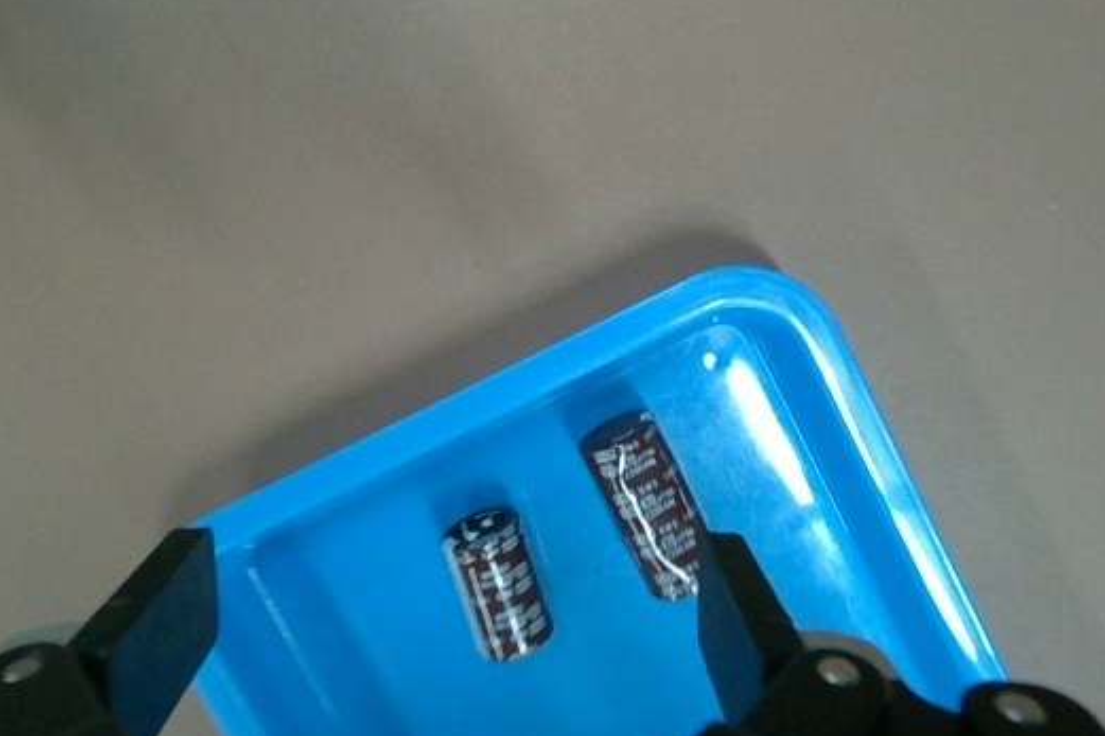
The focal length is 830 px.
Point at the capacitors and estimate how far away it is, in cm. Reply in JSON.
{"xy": [501, 586], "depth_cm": 28.3}
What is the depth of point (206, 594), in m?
0.15
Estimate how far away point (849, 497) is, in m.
0.30
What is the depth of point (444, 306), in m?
0.31
